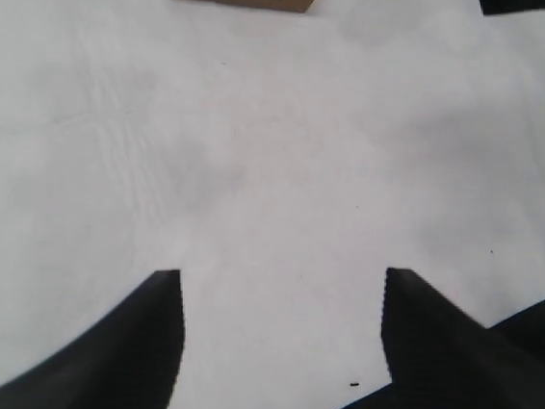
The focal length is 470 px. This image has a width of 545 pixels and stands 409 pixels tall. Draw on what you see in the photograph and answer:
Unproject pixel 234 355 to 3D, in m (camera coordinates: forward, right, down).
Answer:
(0.396, -0.031, 0.122)

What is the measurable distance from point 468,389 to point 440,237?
445mm

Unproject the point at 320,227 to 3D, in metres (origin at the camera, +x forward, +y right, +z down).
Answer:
(0.447, 0.045, 0.022)

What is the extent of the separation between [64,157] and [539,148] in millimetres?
521

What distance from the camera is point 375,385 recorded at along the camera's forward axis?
42.9 centimetres

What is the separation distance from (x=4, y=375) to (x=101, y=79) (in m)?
0.239

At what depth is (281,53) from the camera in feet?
1.562

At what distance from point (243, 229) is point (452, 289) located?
222mm

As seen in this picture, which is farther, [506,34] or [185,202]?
[506,34]

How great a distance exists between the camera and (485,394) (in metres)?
0.070

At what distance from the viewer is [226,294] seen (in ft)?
1.326

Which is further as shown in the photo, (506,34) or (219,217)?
(506,34)

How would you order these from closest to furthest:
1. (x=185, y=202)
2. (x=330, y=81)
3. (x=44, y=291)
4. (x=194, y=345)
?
(x=194, y=345) → (x=44, y=291) → (x=185, y=202) → (x=330, y=81)

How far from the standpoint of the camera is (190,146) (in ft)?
1.385

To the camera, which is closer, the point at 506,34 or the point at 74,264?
the point at 74,264

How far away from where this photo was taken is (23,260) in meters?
0.360

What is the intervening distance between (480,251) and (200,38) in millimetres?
357

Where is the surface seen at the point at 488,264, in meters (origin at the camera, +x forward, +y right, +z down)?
(0.503, 0.226, 0.062)

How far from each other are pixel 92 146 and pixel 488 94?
1.462 feet

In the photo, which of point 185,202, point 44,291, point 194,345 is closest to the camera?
point 194,345

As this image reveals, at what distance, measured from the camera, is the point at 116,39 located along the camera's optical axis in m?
0.420

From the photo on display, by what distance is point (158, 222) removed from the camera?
0.399m

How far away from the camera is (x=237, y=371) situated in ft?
1.290
